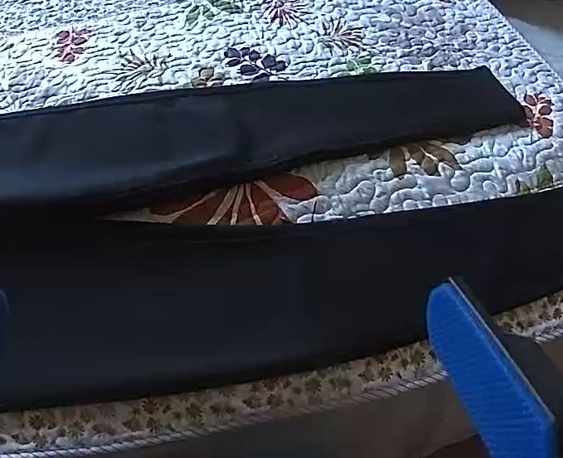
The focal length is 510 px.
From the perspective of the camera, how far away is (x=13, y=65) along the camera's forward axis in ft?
2.101

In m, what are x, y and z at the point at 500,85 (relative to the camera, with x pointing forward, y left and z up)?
(0.633, -0.305, 0.184)

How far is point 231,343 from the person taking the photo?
1.414ft

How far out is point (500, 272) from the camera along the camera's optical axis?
0.483 m

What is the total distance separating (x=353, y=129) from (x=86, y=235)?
314 millimetres

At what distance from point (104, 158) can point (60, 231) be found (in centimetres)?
9.9

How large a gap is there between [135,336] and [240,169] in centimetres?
20.5

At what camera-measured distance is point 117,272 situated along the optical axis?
0.461 m

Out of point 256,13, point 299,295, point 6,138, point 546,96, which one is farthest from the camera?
point 256,13

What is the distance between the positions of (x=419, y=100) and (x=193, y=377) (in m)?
0.424

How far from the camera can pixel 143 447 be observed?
15.39 inches

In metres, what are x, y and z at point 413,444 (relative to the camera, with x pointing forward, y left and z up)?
(0.564, -0.162, -0.263)

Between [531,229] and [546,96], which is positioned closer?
[531,229]

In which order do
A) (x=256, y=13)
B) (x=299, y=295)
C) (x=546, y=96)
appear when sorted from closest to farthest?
(x=299, y=295) < (x=546, y=96) < (x=256, y=13)

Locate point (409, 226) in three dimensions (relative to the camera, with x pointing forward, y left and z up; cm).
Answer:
(50.9, -13.0, 0.0)

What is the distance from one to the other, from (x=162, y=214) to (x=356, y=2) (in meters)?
0.475

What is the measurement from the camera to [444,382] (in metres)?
0.449

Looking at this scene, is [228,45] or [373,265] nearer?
[373,265]

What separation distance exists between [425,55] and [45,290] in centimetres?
57.0

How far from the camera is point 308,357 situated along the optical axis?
1.403 feet

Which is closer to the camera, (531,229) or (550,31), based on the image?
(531,229)

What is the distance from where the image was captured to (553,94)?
627 millimetres

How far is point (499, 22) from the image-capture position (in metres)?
0.721
